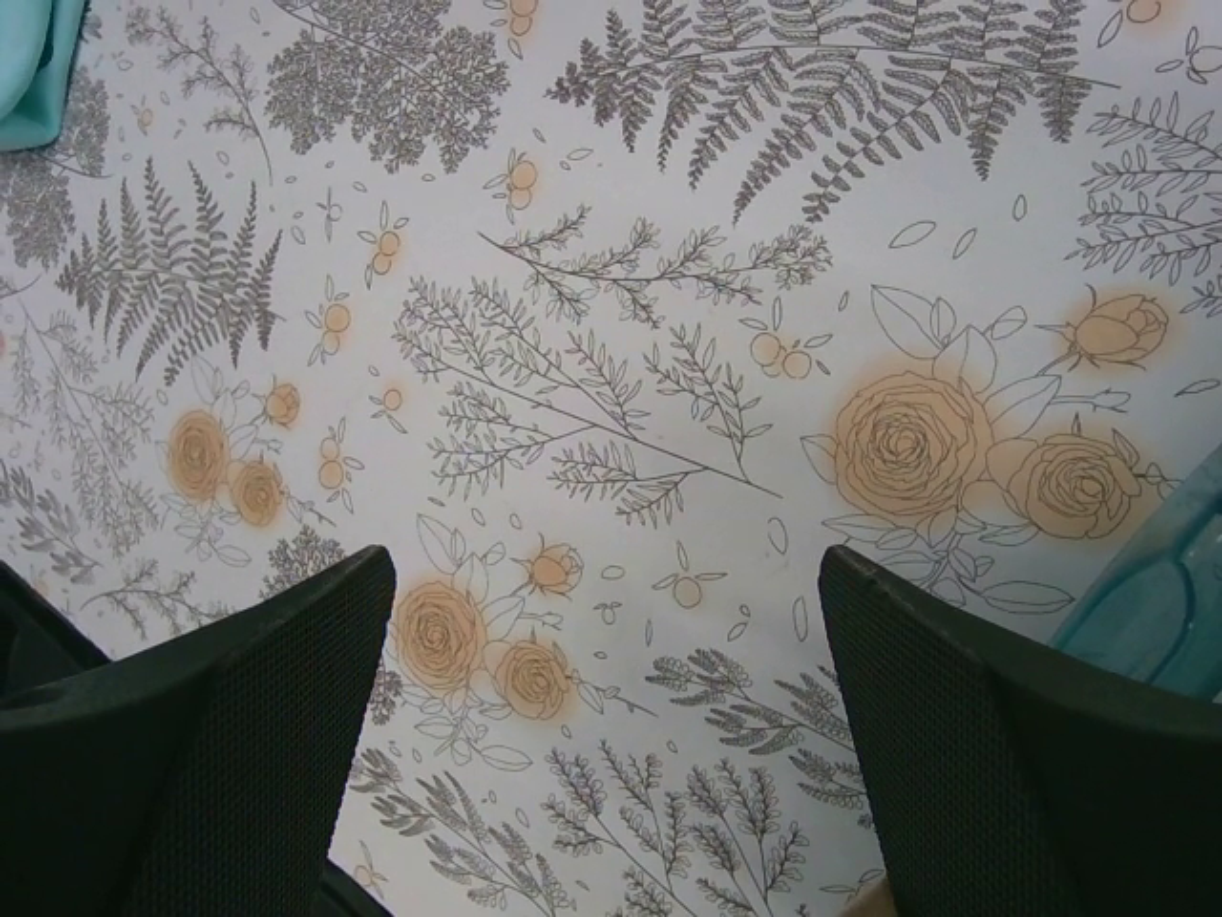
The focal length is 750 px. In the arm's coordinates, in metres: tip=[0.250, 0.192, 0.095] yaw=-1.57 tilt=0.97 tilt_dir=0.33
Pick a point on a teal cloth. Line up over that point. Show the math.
Teal cloth: pixel (41, 77)
Spot straight below the gripper: (729, 537)
Gap right in the image ≈ -0.336 m
Gap up in the image ≈ 0.211 m
Image right, in the arm's axes = (cos(yaw), sin(yaw)) = (cos(-1.57), sin(-1.57)) = (0.001, -1.000)
Image up, in the arm's axes = (-sin(yaw), cos(yaw)) = (1.000, 0.001)
Move = gap right * image right + gap up * image up = -0.336 * (0.001, -1.000) + 0.211 * (1.000, 0.001) = (0.211, 0.336) m
Target = tip + move = (0.250, 0.192) + (0.211, 0.336) = (0.461, 0.528) m
Distance to move = sqrt(0.211^2 + 0.336^2) = 0.397 m
Already lined up (within 0.02 m)? 0.397 >= 0.02, so no
